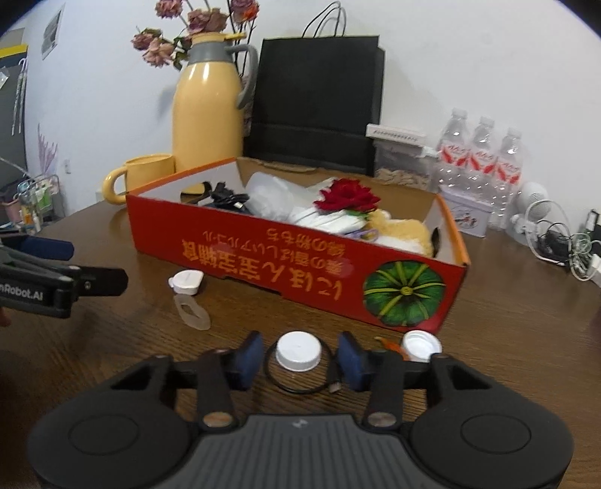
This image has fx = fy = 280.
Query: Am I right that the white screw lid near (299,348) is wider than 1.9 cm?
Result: yes
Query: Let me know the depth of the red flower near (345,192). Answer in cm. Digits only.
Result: 24.7
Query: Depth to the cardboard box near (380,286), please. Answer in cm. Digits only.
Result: 19.7
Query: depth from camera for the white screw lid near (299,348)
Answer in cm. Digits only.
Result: 18.1
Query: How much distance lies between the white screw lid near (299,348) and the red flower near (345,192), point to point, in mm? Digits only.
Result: 146
